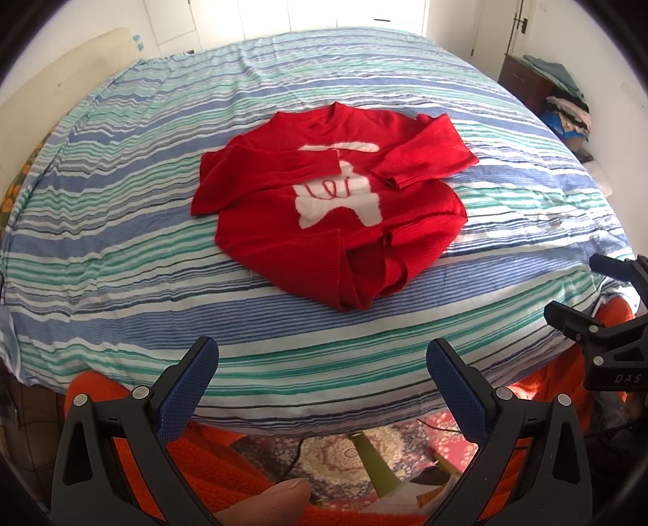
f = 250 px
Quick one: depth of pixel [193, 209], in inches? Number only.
12.5
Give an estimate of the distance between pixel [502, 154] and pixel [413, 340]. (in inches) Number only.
17.1
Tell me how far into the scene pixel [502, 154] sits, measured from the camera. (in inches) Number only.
14.7
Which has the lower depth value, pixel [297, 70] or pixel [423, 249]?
pixel [423, 249]
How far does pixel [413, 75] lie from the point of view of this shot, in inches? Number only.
21.4
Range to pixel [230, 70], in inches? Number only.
26.0
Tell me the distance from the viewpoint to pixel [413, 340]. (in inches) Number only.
9.0
